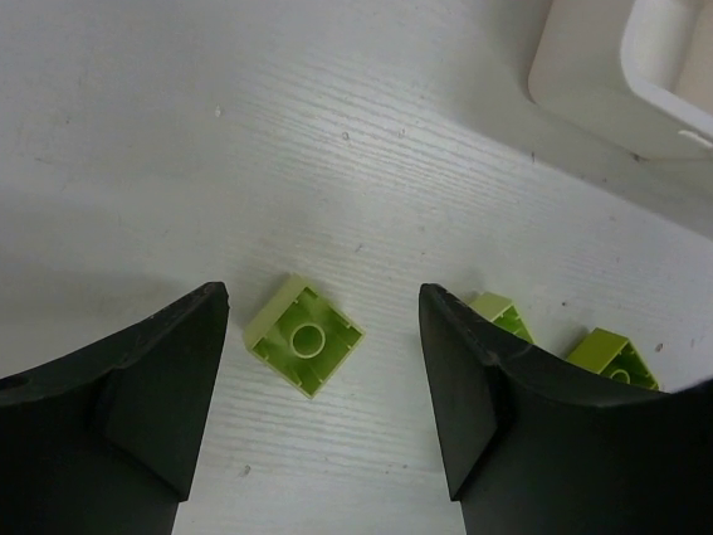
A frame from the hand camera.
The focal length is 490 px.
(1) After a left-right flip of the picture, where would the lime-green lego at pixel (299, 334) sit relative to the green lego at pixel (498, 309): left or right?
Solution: right
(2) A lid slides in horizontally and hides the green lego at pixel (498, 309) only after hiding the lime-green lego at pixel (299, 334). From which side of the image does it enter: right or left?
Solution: left
